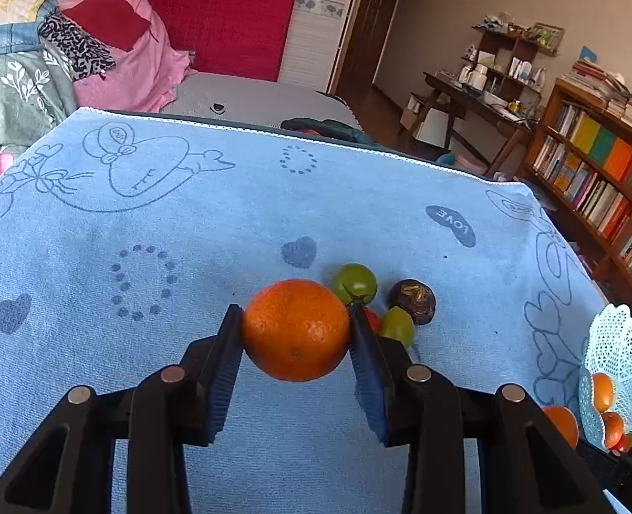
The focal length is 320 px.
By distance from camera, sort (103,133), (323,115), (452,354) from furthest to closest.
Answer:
1. (323,115)
2. (103,133)
3. (452,354)

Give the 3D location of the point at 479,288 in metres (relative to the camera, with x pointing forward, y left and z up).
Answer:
(0.305, -0.170, -0.035)

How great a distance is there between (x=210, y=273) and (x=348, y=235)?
0.450 feet

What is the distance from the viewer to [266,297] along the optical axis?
10.9 cm

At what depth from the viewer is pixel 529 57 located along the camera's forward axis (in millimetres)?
1586

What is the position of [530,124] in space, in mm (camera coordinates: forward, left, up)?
(1515, -1317, 759)

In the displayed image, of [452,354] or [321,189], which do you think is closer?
[452,354]

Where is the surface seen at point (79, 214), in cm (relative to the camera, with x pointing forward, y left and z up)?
(22.1, 20.2, 3.2)

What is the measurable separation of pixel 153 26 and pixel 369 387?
202.1 cm

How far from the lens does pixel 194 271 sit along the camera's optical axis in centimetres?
22.5

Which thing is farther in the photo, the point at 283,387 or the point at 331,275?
the point at 331,275

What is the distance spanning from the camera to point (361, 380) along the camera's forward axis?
0.315 ft

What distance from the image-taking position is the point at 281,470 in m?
0.151

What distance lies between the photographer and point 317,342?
10.4 cm

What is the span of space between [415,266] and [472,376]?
119mm

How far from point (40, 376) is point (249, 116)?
56.05 inches

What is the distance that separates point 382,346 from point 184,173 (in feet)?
0.911

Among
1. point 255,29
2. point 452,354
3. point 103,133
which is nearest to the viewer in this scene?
point 452,354

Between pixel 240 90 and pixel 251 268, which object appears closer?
pixel 251 268

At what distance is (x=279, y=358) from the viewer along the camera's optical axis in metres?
0.103

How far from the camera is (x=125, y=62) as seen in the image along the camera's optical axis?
3.136ft

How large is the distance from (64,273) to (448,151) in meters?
3.042

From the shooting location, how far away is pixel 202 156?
13.12 inches
